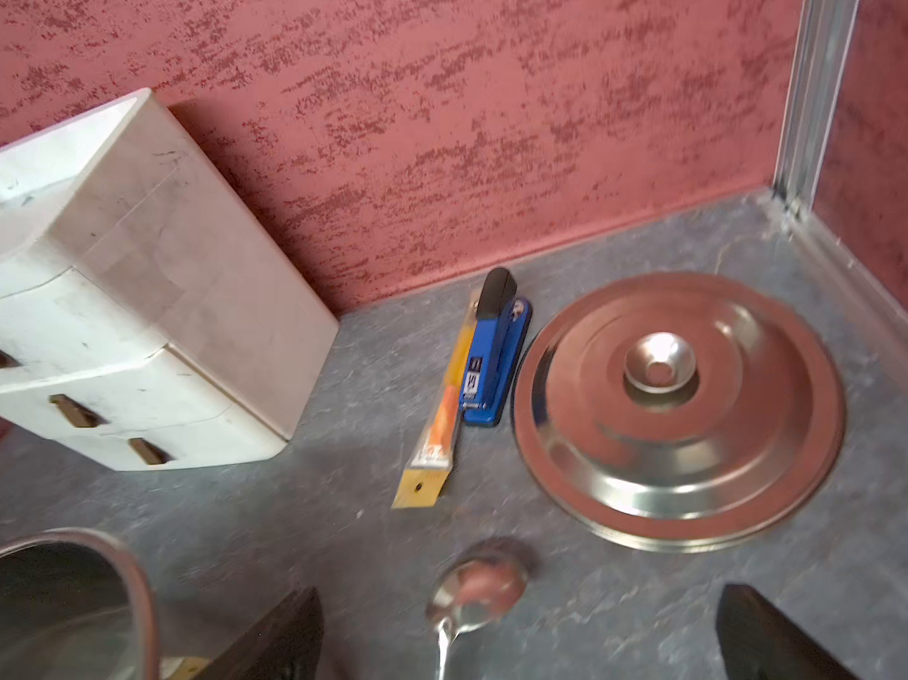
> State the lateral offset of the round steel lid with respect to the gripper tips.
right by 13.0 centimeters
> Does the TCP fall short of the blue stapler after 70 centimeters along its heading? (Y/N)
N
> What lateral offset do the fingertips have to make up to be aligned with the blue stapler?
left by 1.4 centimeters
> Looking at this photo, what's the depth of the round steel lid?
33.9 centimeters
